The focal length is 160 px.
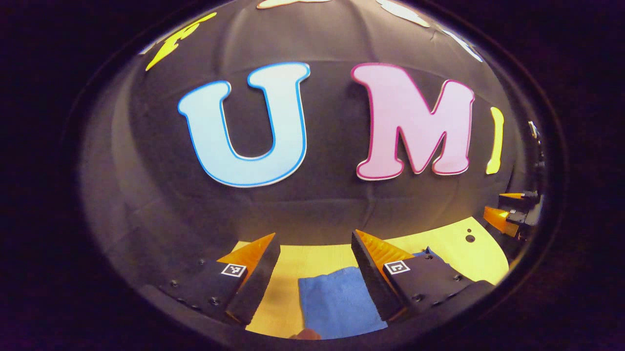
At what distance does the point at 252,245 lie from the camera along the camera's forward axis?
0.387ft

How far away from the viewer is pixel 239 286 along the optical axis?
60mm

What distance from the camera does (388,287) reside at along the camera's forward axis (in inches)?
2.30

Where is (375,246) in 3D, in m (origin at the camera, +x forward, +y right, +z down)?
(0.110, 0.052, 0.063)

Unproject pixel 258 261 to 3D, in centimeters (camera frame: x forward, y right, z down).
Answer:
(9.5, -3.9, 6.9)

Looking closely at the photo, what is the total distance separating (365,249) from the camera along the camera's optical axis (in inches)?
4.23

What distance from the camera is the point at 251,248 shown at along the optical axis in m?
0.114

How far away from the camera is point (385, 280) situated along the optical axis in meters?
0.066

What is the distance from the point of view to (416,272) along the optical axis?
61mm

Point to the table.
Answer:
[459, 243]

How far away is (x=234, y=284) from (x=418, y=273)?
0.106 metres

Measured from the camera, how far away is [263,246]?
0.120m
